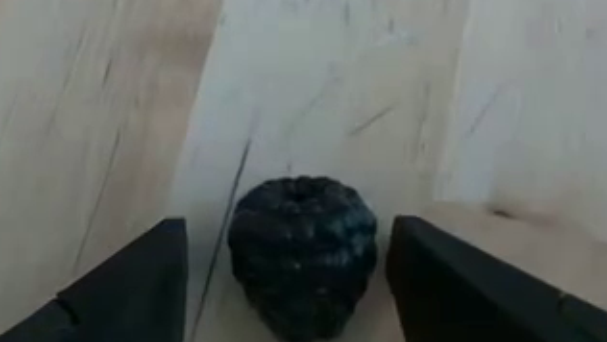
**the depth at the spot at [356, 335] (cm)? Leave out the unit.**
10.6

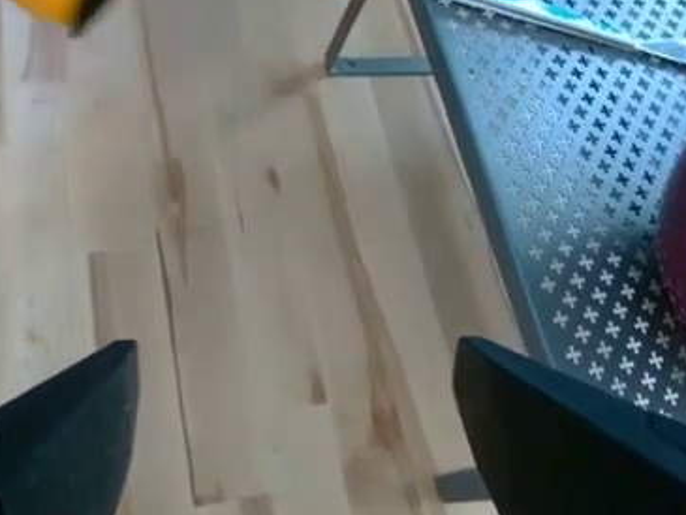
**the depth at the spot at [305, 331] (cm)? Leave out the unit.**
38.4

